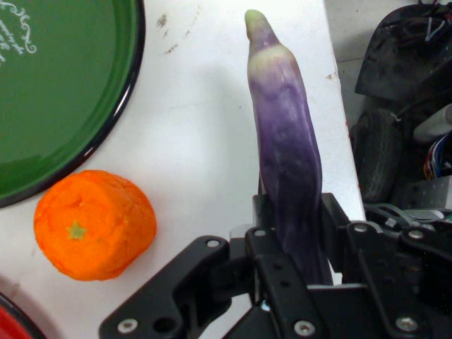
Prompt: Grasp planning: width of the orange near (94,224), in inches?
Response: Roughly 2.6 inches

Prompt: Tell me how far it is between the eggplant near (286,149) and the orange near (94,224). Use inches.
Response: Roughly 4.3 inches

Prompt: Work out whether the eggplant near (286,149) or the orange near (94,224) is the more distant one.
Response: The orange

